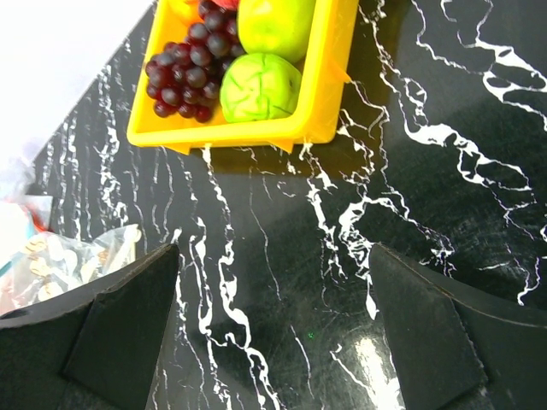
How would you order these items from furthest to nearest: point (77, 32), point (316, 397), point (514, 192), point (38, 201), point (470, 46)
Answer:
point (38, 201) > point (77, 32) > point (316, 397) > point (470, 46) > point (514, 192)

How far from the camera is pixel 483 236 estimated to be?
20.1cm

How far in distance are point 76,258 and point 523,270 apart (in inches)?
17.16

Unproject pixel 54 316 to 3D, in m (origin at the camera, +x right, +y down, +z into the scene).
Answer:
(-0.048, 0.023, 0.071)

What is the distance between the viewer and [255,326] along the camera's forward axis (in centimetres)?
29.3

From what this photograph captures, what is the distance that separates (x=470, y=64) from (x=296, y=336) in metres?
0.235

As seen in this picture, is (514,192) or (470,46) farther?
(470,46)

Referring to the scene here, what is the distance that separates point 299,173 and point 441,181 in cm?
11.7

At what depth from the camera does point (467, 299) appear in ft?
0.278

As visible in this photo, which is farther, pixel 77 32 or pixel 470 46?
pixel 77 32

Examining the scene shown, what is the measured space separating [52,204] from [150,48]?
43.7 centimetres

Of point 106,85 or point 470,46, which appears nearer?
point 470,46

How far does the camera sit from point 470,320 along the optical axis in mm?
73

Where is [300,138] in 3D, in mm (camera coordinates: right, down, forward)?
(20, -58, 279)

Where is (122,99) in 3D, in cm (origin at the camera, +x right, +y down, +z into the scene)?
(-25.4, -18.0, 54.6)

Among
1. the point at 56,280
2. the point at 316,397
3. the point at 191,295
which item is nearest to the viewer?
the point at 316,397

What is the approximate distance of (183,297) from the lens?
359 mm

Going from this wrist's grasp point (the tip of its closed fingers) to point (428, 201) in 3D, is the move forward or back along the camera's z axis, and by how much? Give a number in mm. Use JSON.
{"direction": "forward", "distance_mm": 75}

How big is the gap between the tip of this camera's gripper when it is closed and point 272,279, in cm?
14.9

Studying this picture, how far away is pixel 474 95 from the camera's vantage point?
218mm

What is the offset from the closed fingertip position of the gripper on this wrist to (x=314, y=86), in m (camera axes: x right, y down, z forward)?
(0.027, -0.101, 0.075)

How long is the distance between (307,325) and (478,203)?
5.89 inches

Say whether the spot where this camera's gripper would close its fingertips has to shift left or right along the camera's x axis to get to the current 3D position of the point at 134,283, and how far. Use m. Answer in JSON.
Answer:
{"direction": "left", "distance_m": 0.042}

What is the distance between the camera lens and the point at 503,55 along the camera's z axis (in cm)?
21.2

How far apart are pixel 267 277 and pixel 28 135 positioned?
0.717 meters

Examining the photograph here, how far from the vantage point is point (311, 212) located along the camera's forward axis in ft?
0.919

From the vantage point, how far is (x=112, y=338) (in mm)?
90
